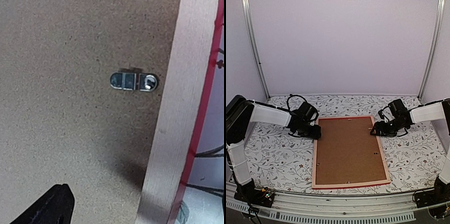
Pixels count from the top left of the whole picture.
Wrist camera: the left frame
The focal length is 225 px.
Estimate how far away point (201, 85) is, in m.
0.088
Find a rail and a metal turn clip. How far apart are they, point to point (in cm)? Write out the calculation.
Rail: pixel (185, 76), depth ~ 9.2 cm
Metal turn clip: pixel (135, 80), depth ~ 10.9 cm
Gap across the image ~ 2.1 cm
Depth gap = 10.9 - 9.2 = 1.7 cm
Total distance = sqrt(gap across the image**2 + depth gap**2) = sqrt(2.1**2 + 1.7**2) = 2.7 cm
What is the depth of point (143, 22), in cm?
10.8
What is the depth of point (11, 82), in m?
0.157
